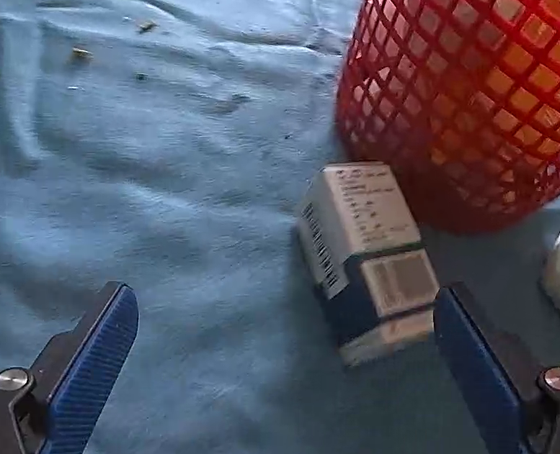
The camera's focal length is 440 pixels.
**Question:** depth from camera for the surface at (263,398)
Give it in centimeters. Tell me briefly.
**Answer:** 16.5 cm or so.

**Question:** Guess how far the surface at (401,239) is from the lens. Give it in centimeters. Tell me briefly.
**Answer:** Depth: 17.3 cm.

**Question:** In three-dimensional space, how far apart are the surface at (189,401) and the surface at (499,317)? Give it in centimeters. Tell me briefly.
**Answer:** roughly 15.9 cm

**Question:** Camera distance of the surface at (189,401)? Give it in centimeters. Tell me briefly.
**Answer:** Close to 15.7 cm.

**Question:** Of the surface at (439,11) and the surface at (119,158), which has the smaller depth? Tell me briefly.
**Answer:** That would be the surface at (439,11).

